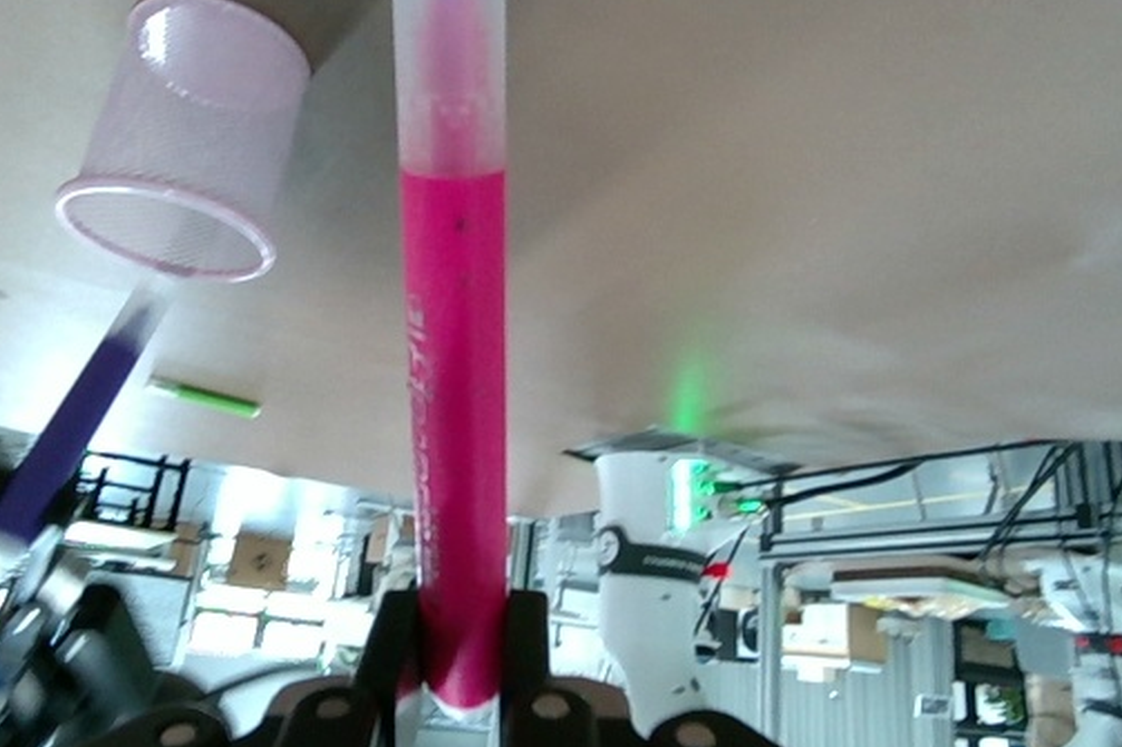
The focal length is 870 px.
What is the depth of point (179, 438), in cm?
129.3
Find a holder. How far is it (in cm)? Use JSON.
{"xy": [190, 134], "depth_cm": 35.1}
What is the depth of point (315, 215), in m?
0.55
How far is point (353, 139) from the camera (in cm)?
45.8
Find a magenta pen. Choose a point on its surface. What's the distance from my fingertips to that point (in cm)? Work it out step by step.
Where the fingertips would meet: pixel (468, 643), depth ≈ 16.4 cm
Magenta pen: pixel (449, 351), depth ≈ 12.5 cm
Ahead = object depth − fingertip depth = 12.5 − 16.4 = -3.9 cm
Right of the fingertips ≈ 0.0 cm
Down from the fingertips ≈ -5.7 cm
Distance = √(ahead² + right² + down²) = √((-3.9)² + 0.0² + (-5.7)²) = 6.9 cm
